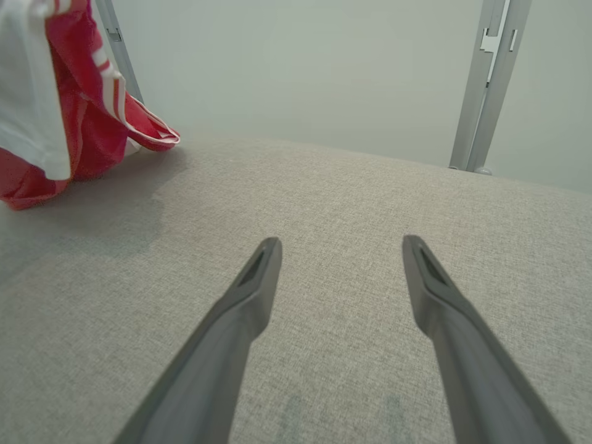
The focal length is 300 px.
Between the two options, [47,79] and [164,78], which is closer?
[47,79]

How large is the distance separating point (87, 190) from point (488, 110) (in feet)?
2.176

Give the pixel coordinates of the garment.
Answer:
[23,105]

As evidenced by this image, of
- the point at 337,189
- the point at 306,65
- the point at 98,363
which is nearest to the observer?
the point at 98,363

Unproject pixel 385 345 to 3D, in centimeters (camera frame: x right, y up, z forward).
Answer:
(5.0, -7.0, 16.8)

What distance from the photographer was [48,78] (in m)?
0.214

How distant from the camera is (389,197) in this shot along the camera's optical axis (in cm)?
29.3

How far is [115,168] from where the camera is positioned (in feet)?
1.293

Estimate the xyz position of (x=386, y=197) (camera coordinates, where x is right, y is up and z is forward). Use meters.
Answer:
(0.089, 0.024, 0.291)

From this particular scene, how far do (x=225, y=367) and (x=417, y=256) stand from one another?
0.060m

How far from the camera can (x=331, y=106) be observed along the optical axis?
2.348ft

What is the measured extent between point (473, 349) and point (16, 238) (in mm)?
372

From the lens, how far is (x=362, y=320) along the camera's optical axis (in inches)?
7.18

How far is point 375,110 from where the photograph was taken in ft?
2.186

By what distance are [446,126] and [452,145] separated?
1.75 inches

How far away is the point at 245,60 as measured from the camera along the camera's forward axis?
0.768m

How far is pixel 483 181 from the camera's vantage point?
328 millimetres

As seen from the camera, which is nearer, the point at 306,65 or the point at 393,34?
the point at 393,34
